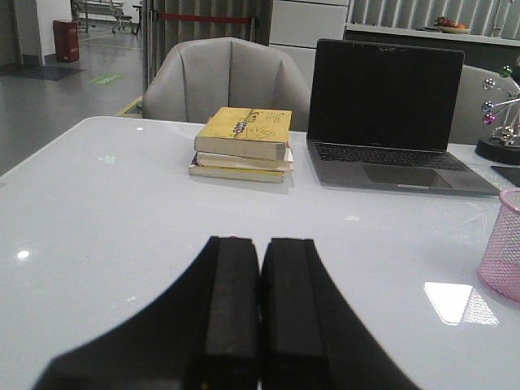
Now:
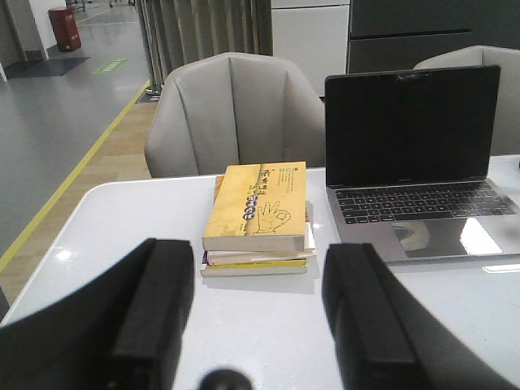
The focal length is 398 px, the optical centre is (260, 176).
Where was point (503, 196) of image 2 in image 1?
[458, 161]
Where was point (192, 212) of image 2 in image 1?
[183, 141]
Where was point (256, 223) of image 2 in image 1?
[244, 134]
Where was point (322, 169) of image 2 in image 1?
[304, 132]
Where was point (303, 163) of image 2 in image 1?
[289, 112]
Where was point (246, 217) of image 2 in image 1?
[236, 131]
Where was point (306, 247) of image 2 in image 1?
[286, 159]
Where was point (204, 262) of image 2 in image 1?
[193, 162]
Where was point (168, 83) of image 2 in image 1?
[173, 52]
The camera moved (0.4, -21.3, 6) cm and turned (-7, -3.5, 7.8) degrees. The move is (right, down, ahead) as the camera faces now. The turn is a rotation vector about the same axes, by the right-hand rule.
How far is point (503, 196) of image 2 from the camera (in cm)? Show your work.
In image 1: (458, 161)
Lens distortion: small
Without the rotation = (458, 161) rotated by (7, 3.5, -7.8) degrees = (485, 81)
Shift in y = 81 - 196 = -115 px
Pixels from centre = 81 - 176 = -95 px
Depth = (focal length * move down - pixels from centre * move ahead) / shift = (398 * (-21.3) - (-95) * 6) / (-115) = (-8477.4 - (-570)) / (-115) = -7907.4 / (-115) = 68.8 cm
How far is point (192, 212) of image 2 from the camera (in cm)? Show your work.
In image 1: (183, 141)
Lens distortion: small
Without the rotation = (183, 141) rotated by (7, 3.5, -7.8) degrees = (199, 101)
Shift in y = 101 - 212 = -111 px
Pixels from centre = 101 - 176 = -75 px
Depth = (focal length * move down - pixels from centre * move ahead) / shift = (398 * (-21.3) - (-75) * 6) / (-111) = (-8477.4 - (-450)) / (-111) = -8027.4 / (-111) = 72.3 cm
